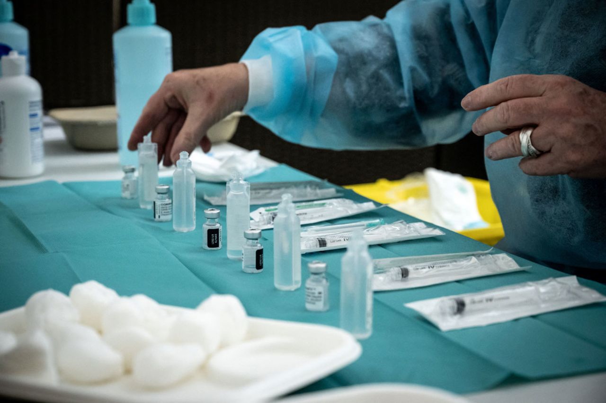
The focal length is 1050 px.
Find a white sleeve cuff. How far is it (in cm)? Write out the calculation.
Location: (259, 82)
Endpoints: (257, 106), (261, 58)
Size in pixels = √((261 − 257)² + (106 − 58)²) = 48 px
Real size ≈ 5.1 cm
Distance = focal length × real size / size in pixels = 1050 × 5.1 / 48 = 111.6 cm
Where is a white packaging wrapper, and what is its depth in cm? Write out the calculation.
Location: (438, 270)
Endpoints: (372, 277), (521, 267)
Size in pixels = √((521 − 372)² + (277 − 267)²) = 149 px
Real size ≈ 11.5 cm
Distance = focal length × real size / size in pixels = 1050 × 11.5 / 149 = 81.0 cm
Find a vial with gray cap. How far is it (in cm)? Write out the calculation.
Location: (317, 288)
Endpoints: (317, 260), (317, 311)
Size in pixels = 311 − 260 = 51 px
Real size ≈ 3.6 cm
Distance = focal length × real size / size in pixels = 1050 × 3.6 / 51 = 74.1 cm
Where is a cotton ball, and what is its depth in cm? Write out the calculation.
Location: (166, 364)
Endpoints: (132, 373), (205, 353)
Size in pixels = √((205 − 132)² + (373 − 353)²) = 76 px
Real size ≈ 4.4 cm
Distance = focal length × real size / size in pixels = 1050 × 4.4 / 76 = 60.8 cm
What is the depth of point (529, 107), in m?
0.814
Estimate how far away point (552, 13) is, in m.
0.949
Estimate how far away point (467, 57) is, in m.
1.108
